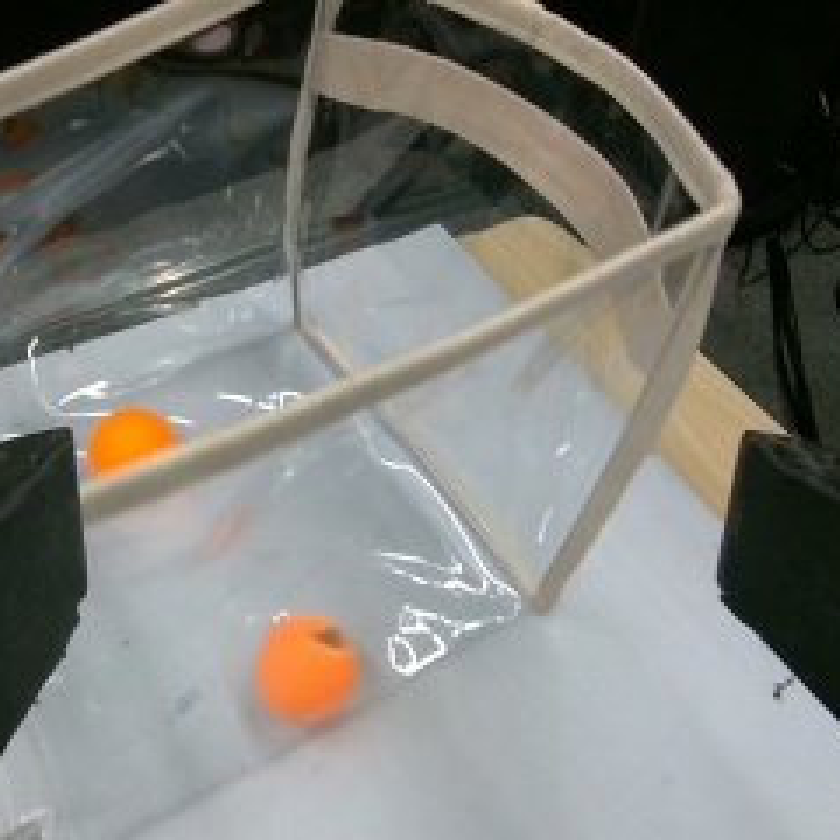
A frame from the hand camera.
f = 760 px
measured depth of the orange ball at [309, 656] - 31 cm
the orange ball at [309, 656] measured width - 4 cm
